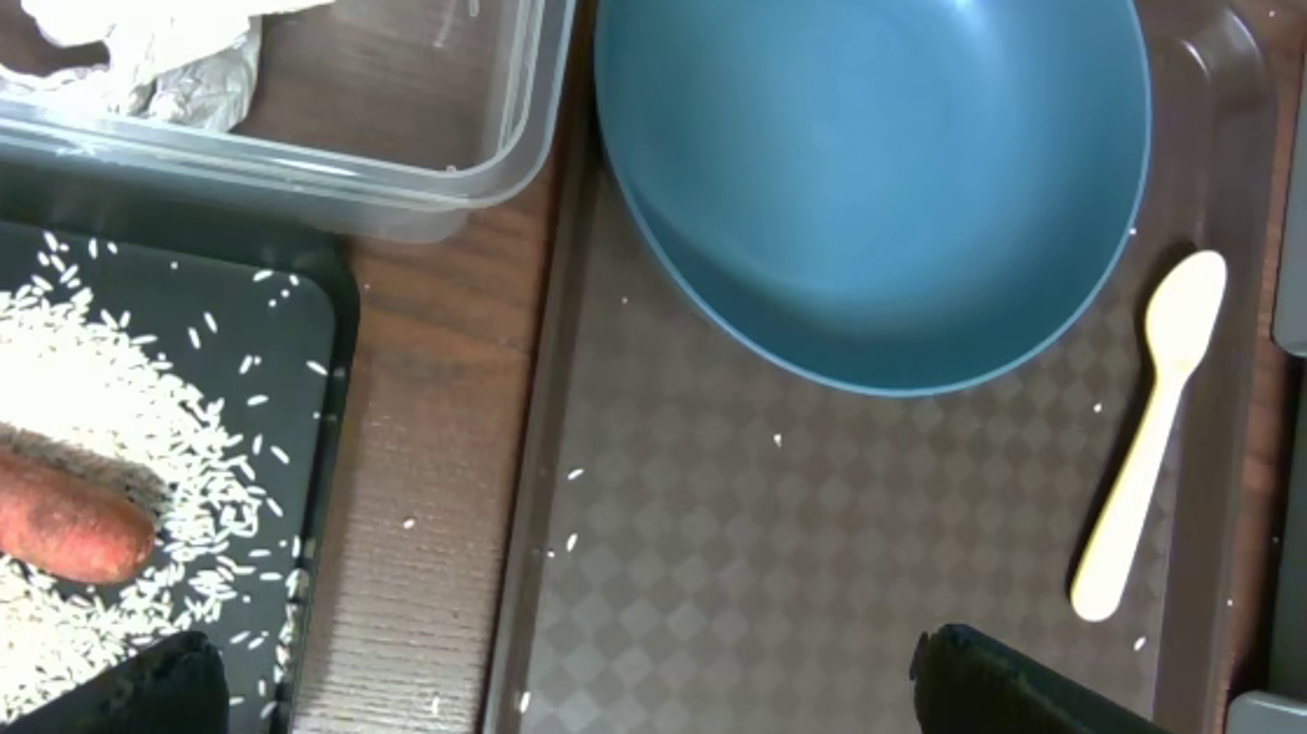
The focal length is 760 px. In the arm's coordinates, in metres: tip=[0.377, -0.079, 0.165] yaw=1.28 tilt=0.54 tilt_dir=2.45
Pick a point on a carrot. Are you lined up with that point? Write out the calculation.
Carrot: at (36, 513)
Spot straight below the gripper: (447, 515)
Error right in the picture ~ -0.116 m
Error up in the picture ~ 0.005 m
Picture right, in the arm's axes = (cos(yaw), sin(yaw)) = (cos(1.28), sin(1.28)) = (0.287, 0.958)
Picture up, in the arm's axes = (-sin(yaw), cos(yaw)) = (-0.958, 0.287)
Move = error right * picture right + error up * picture up = -0.116 * (0.287, 0.958) + 0.005 * (-0.958, 0.287) = (-0.038, -0.110) m
New position = tip + move = (0.377, -0.079) + (-0.038, -0.110) = (0.339, -0.189) m
Distance to move = sqrt((-0.038)**2 + (-0.110)**2) = 0.116 m
Lined up (within 0.02 m)? 0.116 >= 0.02, so no
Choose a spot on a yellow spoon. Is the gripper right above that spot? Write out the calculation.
Yellow spoon: at (1191, 293)
Spot straight below the gripper: (447, 515)
Error right in the picture ~ 0.306 m
Error up in the picture ~ 0.091 m
Picture right, in the arm's axes = (cos(yaw), sin(yaw)) = (cos(1.28), sin(1.28)) = (0.287, 0.958)
Picture up, in the arm's axes = (-sin(yaw), cos(yaw)) = (-0.958, 0.287)
Move = error right * picture right + error up * picture up = 0.306 * (0.287, 0.958) + 0.091 * (-0.958, 0.287) = (0.001, 0.319) m
New position = tip + move = (0.377, -0.079) + (0.001, 0.319) = (0.378, 0.240) m
Distance to move = sqrt(0.001**2 + 0.319**2) = 0.319 m
Lined up (within 0.02 m)? 0.319 >= 0.02, so no
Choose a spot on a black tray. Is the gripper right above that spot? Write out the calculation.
Black tray: at (192, 255)
Spot straight below the gripper: (447, 515)
Error right in the picture ~ -0.084 m
Error up in the picture ~ 0.085 m
Picture right, in the arm's axes = (cos(yaw), sin(yaw)) = (cos(1.28), sin(1.28)) = (0.287, 0.958)
Picture up, in the arm's axes = (-sin(yaw), cos(yaw)) = (-0.958, 0.287)
Move = error right * picture right + error up * picture up = -0.084 * (0.287, 0.958) + 0.085 * (-0.958, 0.287) = (-0.106, -0.056) m
New position = tip + move = (0.377, -0.079) + (-0.106, -0.056) = (0.271, -0.135) m
Distance to move = sqrt((-0.106)**2 + (-0.056)**2) = 0.120 m
Lined up (within 0.02 m)? 0.120 >= 0.02, so no
